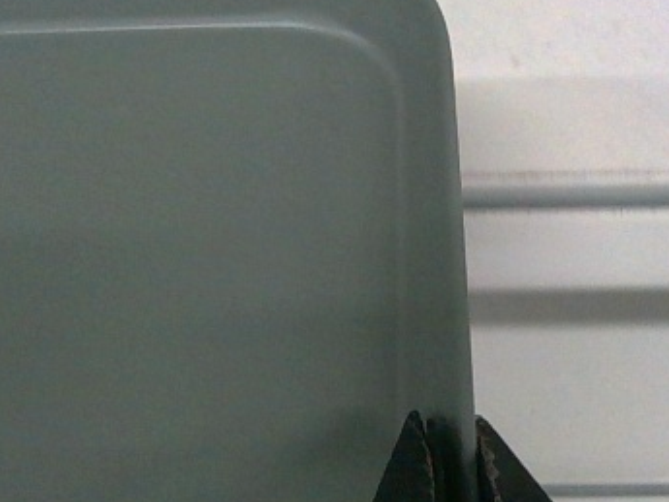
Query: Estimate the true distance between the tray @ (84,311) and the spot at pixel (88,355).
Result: 0.008 m
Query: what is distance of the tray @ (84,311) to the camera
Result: 0.122 m
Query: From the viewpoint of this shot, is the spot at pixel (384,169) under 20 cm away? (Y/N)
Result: Y
